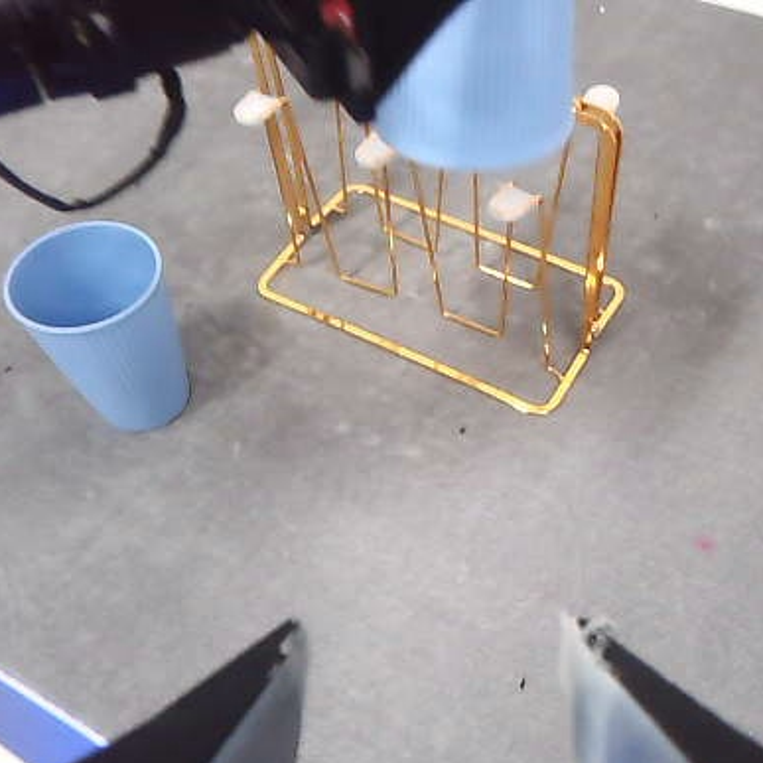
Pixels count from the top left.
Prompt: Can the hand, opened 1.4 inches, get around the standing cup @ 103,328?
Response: nope

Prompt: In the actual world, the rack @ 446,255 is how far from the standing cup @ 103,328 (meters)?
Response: approximately 0.255 meters

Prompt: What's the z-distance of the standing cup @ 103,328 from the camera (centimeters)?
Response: approximately 45.7 centimeters

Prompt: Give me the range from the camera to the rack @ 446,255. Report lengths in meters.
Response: approximately 0.625 meters

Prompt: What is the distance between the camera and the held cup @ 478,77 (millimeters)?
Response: approximately 297 millimeters

